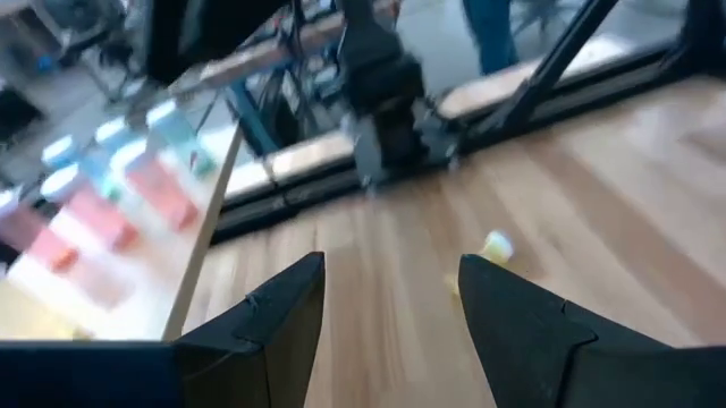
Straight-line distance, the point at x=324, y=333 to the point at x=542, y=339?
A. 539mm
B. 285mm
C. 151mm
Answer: B
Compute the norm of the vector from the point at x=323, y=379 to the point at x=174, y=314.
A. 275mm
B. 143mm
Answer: B
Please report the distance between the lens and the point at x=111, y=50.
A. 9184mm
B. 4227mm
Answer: B
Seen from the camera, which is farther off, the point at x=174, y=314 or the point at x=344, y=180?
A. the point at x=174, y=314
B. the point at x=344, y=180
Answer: B
